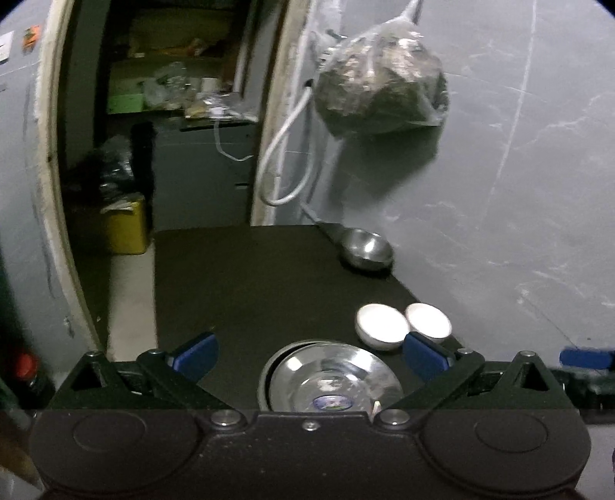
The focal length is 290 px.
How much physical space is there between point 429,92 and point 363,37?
182 millimetres

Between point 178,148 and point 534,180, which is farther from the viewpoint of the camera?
point 178,148

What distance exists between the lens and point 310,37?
63.8 centimetres

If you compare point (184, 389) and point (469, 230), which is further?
point (469, 230)

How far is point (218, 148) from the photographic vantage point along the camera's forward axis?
3.661 feet

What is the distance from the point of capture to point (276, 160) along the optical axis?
886mm

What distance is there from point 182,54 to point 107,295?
1611mm

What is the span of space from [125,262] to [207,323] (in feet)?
5.13

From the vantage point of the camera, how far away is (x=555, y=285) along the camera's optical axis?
313 millimetres

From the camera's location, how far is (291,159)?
2.904ft

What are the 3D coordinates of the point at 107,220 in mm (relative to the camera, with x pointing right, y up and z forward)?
(-1251, 266, 1399)

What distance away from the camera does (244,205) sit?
1.33 meters

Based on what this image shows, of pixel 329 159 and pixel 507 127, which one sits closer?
pixel 507 127

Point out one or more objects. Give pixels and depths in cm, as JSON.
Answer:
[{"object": "yellow bin", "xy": [127, 227], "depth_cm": 149.9}, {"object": "white hose", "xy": [267, 154], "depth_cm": 72.2}, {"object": "steel bowl", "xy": [365, 246], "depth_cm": 64.1}, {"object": "black table", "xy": [250, 285], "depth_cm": 50.0}, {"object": "grey wall", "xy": [500, 192], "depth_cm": 38.7}, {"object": "plastic bag", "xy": [381, 81], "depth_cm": 41.4}]

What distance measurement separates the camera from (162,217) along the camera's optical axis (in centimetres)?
117.1

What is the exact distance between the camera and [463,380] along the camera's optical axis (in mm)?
74

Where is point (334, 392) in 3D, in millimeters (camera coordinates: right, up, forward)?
(26, -163, 339)

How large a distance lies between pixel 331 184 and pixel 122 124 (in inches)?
64.42
